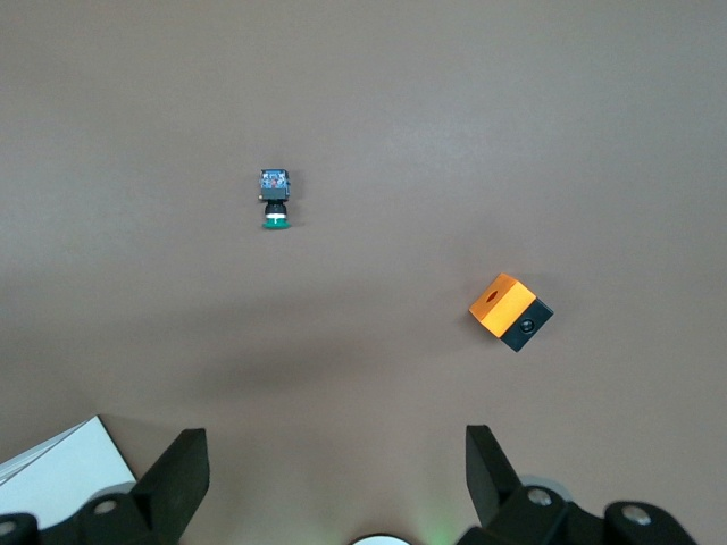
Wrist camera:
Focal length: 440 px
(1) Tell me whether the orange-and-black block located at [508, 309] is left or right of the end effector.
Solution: right
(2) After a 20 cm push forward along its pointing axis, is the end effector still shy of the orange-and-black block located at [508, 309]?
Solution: yes
